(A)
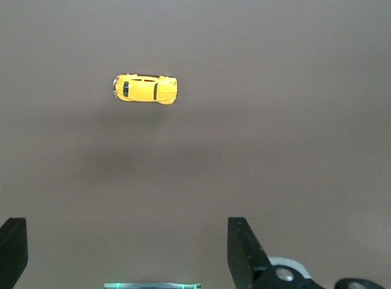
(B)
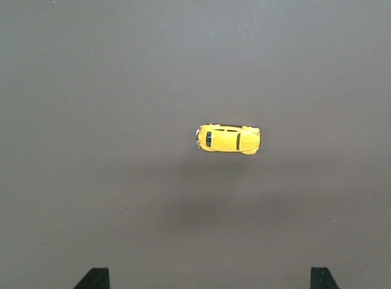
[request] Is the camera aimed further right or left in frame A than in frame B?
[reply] right
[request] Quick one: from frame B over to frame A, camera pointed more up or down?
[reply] down
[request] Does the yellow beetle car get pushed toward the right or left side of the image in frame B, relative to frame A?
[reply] right
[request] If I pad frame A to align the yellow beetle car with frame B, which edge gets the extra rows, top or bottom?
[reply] top
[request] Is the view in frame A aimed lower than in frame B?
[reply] yes
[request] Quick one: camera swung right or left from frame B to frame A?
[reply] right
